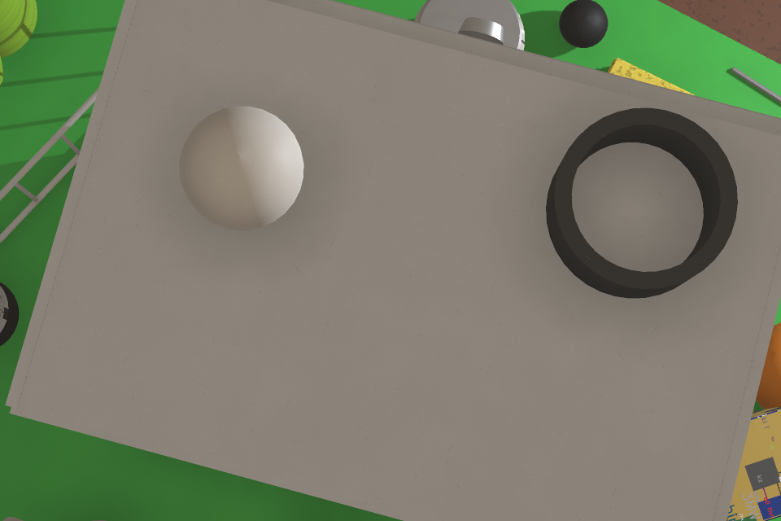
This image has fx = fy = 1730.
1. Which one is more distant from the lens: the spot at [117, 12] or the spot at [56, 308]?
The spot at [117, 12].
2. How far is the ball at [242, 168] from where the picture was taken?
0.87 m.
3. Could you estimate how far the spot at [778, 376] is from the camera?
1.33 m.
4. Which one is less deep in the scene, the spot at [637, 71] or the spot at [756, 20]?
The spot at [637, 71].
